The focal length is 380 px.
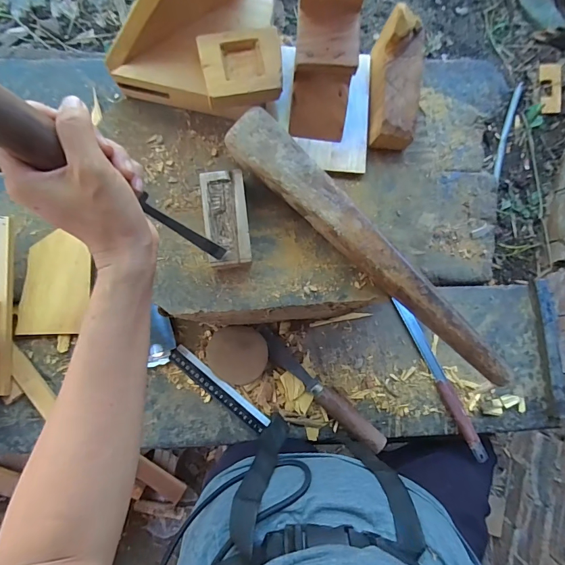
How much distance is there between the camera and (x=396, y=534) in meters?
0.32

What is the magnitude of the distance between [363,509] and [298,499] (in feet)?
0.18

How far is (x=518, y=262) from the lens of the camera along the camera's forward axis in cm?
130.8

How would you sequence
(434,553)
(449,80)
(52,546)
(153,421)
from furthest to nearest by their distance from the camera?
1. (449,80)
2. (153,421)
3. (434,553)
4. (52,546)

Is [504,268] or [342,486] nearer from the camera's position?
[342,486]

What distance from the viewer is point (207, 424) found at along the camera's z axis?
1.963 feet

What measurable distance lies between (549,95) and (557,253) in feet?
1.93

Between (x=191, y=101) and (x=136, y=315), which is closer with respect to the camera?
(x=136, y=315)

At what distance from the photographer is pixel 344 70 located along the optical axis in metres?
0.40

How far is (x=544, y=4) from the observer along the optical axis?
4.497 feet

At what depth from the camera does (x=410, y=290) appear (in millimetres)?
419

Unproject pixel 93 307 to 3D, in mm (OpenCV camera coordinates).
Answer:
(-130, 17, 261)

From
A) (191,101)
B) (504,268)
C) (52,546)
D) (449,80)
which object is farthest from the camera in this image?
(504,268)

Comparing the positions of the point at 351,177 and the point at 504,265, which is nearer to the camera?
the point at 351,177

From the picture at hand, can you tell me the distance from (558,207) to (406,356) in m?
1.06

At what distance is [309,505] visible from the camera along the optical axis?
332mm

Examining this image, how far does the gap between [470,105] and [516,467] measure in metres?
1.08

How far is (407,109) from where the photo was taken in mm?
432

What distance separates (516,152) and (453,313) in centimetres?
122.3

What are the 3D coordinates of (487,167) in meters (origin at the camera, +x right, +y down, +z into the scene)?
(0.719, -0.404, 1.334)

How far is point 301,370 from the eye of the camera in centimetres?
60.6

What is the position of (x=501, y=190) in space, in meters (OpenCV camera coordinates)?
(0.775, -0.325, 1.349)

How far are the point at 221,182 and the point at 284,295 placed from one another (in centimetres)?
14.5
